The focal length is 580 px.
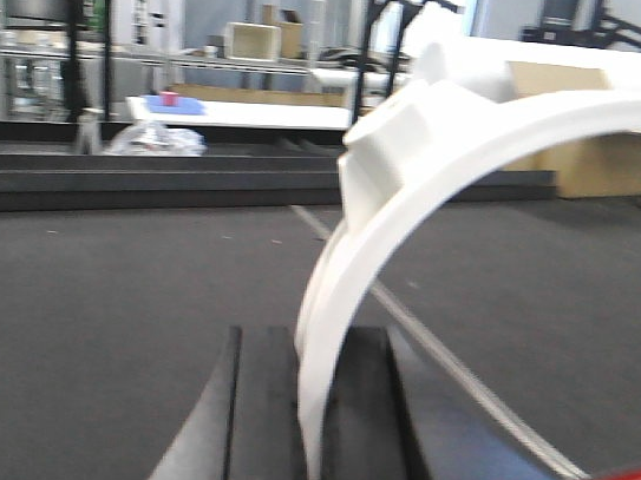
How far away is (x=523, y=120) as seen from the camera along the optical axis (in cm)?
9.6

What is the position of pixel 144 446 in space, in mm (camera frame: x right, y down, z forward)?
(-170, 199, 576)

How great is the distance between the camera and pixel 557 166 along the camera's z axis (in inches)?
56.69

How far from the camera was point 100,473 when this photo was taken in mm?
540

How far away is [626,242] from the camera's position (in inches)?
50.45

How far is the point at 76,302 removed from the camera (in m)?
0.812

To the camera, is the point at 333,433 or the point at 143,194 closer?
the point at 333,433

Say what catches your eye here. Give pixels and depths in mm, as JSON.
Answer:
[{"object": "PVC pipe", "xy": [405, 183], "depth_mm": 100}]

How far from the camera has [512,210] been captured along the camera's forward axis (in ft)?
4.869

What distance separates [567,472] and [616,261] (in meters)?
0.698

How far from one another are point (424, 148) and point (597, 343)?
2.930 ft

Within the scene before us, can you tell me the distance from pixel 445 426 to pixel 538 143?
4.9 cm

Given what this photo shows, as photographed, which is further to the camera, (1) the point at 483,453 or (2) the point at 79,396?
(2) the point at 79,396

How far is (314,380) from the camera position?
0.093 metres

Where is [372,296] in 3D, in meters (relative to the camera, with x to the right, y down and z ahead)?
(0.083, 0.090, 0.942)

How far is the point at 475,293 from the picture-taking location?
1013 millimetres

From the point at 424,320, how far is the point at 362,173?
811 mm

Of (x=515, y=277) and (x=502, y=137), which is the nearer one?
(x=502, y=137)
